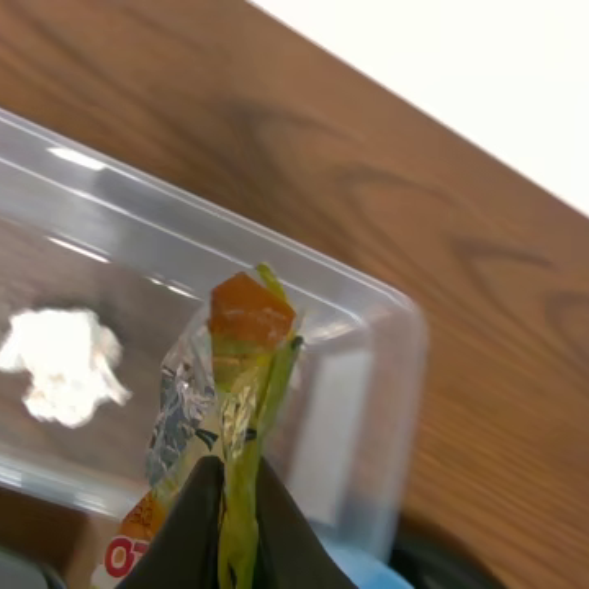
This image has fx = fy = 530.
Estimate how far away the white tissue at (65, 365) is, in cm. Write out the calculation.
Real size ≈ 5.9 cm
Edges: (21, 311), (98, 404)
Apparent size = √((98 - 21)² + (404 - 311)²) = 121 px
Depth = focal length × real size / apparent size = 530 × 5.9 / 121 = 25.8 cm
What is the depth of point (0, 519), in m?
0.264
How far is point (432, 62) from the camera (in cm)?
38.4
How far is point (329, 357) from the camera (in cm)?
31.4
